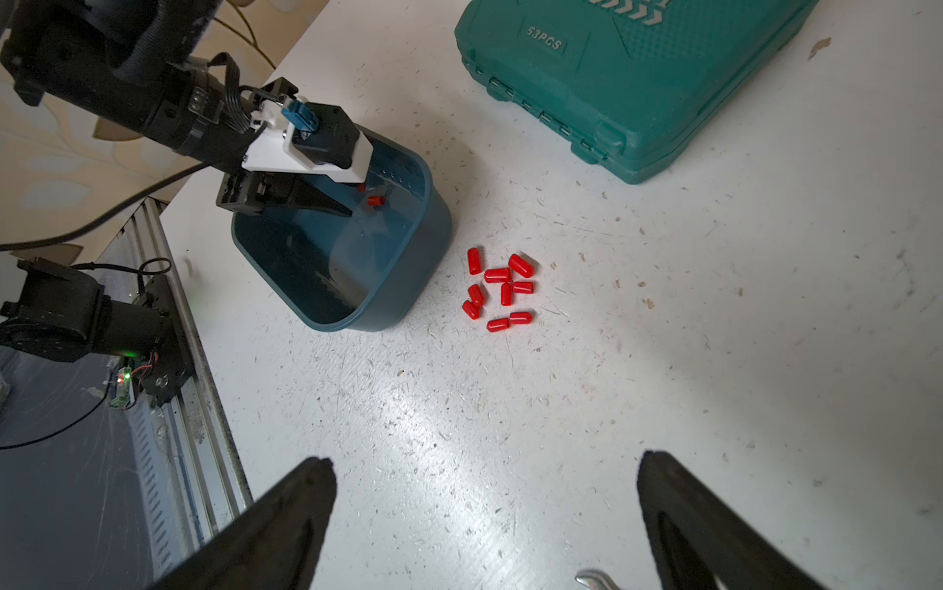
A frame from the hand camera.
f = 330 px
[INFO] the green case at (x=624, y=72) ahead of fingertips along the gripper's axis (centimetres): 21.9
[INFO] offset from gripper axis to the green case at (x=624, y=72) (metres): right 0.103, up 0.112
